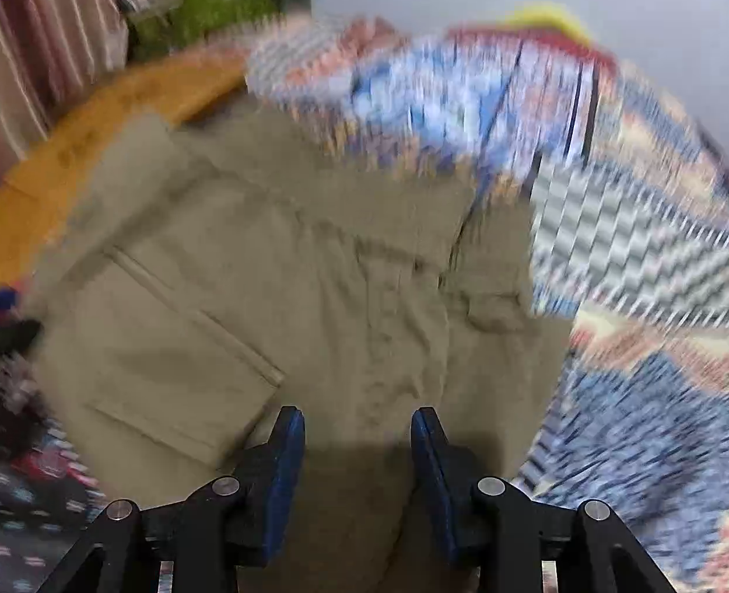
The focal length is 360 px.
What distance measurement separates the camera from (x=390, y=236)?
19.9 cm

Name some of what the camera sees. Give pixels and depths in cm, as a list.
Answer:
- pants [278, 296]: 16.9 cm

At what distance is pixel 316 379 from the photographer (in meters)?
0.15

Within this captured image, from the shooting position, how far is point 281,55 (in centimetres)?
55.6

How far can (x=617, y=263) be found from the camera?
0.22 m

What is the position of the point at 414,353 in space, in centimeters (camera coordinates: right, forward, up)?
(2.2, 15.8, -2.5)

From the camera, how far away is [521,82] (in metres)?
0.29

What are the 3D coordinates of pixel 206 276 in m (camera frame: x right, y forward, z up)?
(-0.079, 0.170, 0.011)

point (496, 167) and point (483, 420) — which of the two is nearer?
point (483, 420)

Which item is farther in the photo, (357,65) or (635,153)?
(357,65)

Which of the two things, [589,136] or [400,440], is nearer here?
[400,440]

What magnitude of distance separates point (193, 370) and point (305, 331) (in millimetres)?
54

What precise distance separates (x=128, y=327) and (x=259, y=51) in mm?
627

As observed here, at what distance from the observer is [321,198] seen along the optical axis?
0.21 meters

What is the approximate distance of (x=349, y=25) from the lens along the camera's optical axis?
601 mm

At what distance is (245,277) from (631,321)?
0.22m

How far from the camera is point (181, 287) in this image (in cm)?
16.5

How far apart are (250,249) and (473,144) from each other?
0.19 m
